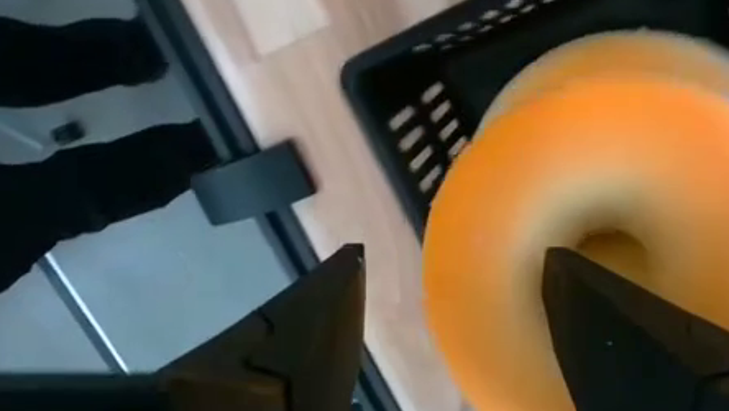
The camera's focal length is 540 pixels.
up or down, end-effector frame, gripper line to the orange donut at pixel (626, 155), how far
(A) up 25 mm
(B) down 25 mm
Answer:
A
Does the orange donut at pixel (626, 155) lie on the left-hand or right-hand side of the gripper?
(A) right
(B) left
Answer:
A
